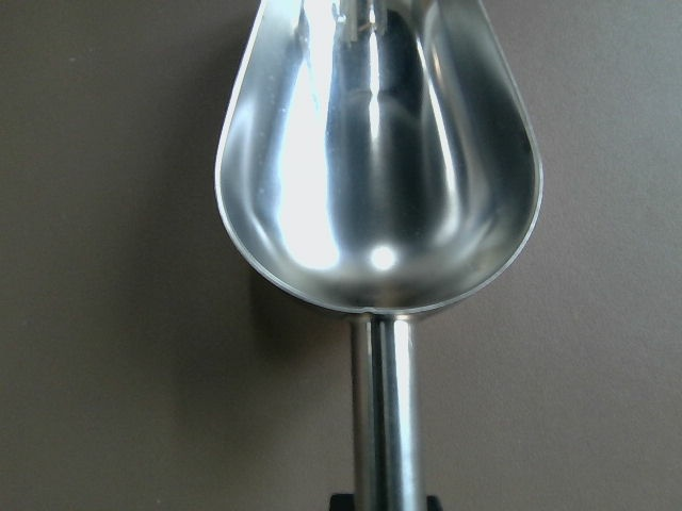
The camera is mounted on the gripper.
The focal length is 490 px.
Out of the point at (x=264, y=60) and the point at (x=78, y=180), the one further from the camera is the point at (x=78, y=180).
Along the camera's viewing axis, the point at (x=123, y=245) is 18.8 centimetres out.
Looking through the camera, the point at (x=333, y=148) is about 16.3 centimetres away.
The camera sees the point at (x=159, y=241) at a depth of 18.8 centimetres.
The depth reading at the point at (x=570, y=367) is 17.7 centimetres.
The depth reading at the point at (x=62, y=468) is 17.5 centimetres.
